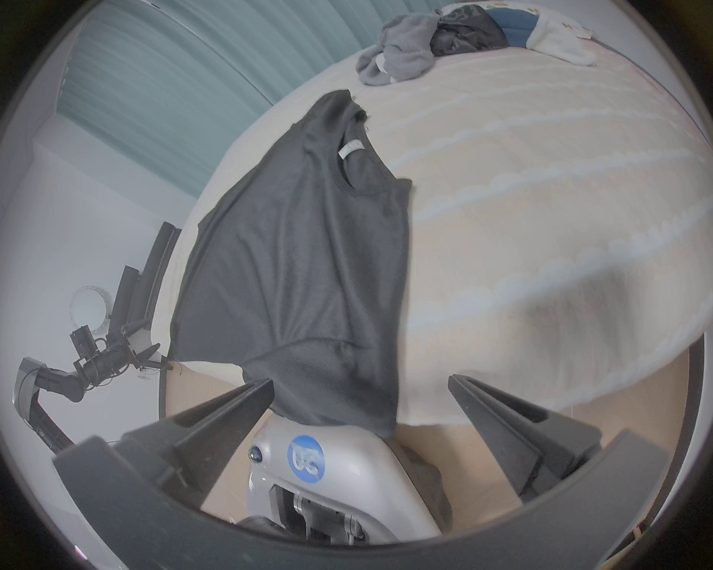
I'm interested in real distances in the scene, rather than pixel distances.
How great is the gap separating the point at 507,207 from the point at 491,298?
0.067 meters

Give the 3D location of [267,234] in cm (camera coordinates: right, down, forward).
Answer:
(-11.5, -6.6, 23.4)

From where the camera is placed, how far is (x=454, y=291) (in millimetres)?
111

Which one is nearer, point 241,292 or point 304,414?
point 304,414

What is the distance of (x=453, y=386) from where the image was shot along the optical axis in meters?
0.084

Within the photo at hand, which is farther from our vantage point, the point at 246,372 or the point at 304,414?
the point at 246,372

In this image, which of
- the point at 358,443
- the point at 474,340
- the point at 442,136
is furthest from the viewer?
the point at 358,443

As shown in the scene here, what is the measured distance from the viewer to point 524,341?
8.2 cm

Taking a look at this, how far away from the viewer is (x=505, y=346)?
0.087 meters

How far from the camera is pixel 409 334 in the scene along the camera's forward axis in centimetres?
11.8

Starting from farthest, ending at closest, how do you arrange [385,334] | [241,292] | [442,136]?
[241,292], [442,136], [385,334]

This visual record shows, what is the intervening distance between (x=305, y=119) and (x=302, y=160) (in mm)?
156

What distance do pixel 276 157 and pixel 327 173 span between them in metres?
0.198

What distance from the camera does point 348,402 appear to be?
0.368 ft

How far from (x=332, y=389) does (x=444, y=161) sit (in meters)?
0.205

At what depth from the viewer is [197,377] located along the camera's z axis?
3.650 feet

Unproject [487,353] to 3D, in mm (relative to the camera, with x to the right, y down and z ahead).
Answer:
(74, 38, 91)

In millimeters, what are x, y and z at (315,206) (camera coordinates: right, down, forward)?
(-44, -86, 198)

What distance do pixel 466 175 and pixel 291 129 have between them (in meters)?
0.391

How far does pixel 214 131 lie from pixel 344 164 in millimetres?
2034

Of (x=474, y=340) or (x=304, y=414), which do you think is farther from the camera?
(x=304, y=414)

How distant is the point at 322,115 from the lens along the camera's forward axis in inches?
10.41

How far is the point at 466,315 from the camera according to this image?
103mm
